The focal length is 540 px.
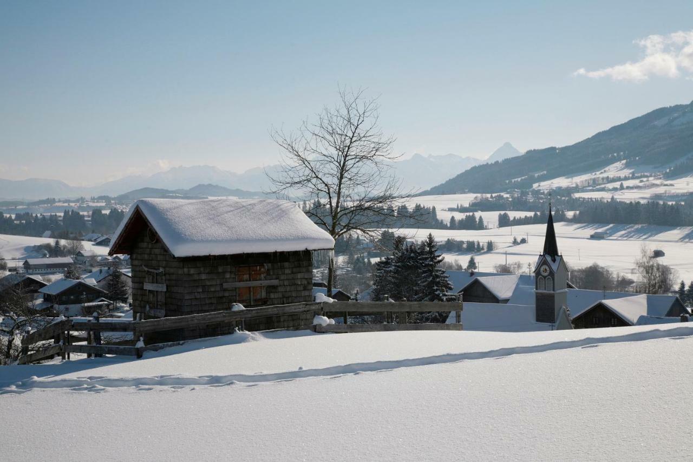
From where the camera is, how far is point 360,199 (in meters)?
23.2

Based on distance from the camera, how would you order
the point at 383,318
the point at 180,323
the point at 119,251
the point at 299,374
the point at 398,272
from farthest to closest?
the point at 398,272
the point at 383,318
the point at 119,251
the point at 180,323
the point at 299,374

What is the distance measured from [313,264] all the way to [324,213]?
6.81m

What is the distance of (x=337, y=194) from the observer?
23094 mm

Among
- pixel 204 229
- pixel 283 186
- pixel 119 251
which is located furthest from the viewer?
pixel 283 186

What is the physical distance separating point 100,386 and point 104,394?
0.44m

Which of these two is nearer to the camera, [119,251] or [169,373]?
[169,373]

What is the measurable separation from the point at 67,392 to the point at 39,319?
18.4 meters

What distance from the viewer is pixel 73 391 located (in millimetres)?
8969

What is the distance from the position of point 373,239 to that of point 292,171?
15.1 feet

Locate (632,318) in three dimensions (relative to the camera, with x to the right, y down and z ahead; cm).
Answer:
(2609, 795, 4884)

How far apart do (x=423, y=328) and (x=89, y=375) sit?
9105 mm

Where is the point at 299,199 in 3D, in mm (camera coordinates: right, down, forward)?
(-2032, -1347, 22984)

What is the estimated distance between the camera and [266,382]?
895 cm

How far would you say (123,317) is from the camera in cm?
5056

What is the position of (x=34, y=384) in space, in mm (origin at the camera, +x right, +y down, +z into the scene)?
(-5494, 2701, 9445)

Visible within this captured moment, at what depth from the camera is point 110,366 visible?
419 inches

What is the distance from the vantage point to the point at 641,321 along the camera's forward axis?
4275 centimetres

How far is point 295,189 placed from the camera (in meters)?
23.5

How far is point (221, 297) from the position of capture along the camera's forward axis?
14961mm

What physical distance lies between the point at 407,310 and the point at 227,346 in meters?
5.40

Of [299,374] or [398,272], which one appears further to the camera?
[398,272]

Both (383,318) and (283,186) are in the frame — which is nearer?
(283,186)
